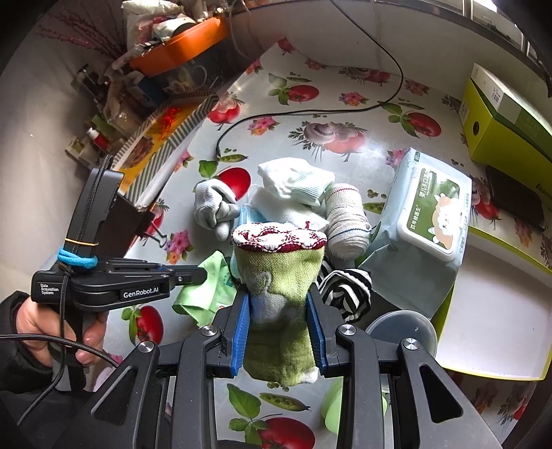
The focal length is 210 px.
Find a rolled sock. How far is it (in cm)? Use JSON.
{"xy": [346, 221], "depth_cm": 19.6}
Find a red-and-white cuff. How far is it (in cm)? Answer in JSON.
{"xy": [281, 246], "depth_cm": 10.6}
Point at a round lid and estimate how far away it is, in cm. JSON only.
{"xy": [402, 331], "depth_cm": 13.3}
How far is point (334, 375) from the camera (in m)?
0.07
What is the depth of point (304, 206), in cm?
22.9
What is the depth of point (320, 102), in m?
0.34
